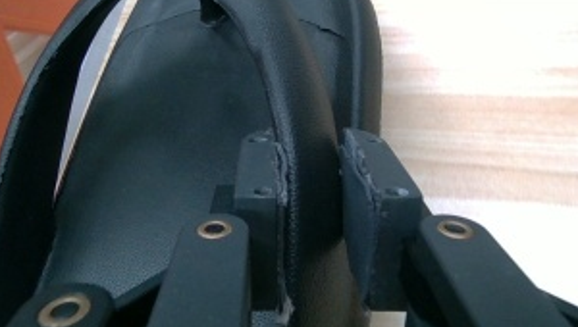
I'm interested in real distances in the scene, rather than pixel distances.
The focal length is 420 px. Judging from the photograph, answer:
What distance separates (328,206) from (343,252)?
0.011 meters

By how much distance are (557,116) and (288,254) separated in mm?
139

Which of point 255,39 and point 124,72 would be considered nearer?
point 255,39

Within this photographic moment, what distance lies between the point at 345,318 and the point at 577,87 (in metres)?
0.143

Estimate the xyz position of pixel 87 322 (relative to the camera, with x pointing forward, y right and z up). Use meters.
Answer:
(0.055, -0.026, -0.021)

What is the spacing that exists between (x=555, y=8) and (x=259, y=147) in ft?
0.554

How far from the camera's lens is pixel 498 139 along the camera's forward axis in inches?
6.58

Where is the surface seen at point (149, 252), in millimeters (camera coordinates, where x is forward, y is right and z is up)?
(146, -49, -31)

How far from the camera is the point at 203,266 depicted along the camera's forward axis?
0.203ft

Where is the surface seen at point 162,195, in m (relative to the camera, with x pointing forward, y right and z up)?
(0.156, -0.047, -0.012)

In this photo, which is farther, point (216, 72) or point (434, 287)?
point (216, 72)

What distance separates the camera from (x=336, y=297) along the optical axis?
0.089m

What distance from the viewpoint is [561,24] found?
0.182 meters

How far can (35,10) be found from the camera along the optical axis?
0.200m

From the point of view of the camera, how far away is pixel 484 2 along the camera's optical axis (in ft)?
0.644

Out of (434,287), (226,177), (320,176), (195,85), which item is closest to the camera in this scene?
(434,287)

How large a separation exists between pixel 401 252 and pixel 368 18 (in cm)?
11.2

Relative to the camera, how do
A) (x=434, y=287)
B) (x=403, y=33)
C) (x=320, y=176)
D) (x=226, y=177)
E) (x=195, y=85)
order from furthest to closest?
(x=403, y=33) > (x=195, y=85) > (x=226, y=177) > (x=320, y=176) > (x=434, y=287)

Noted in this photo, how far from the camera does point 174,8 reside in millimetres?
191

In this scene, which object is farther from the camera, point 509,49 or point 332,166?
point 509,49

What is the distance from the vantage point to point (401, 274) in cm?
7.6

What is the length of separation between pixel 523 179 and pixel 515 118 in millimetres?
27

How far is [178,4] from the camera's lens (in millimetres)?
191
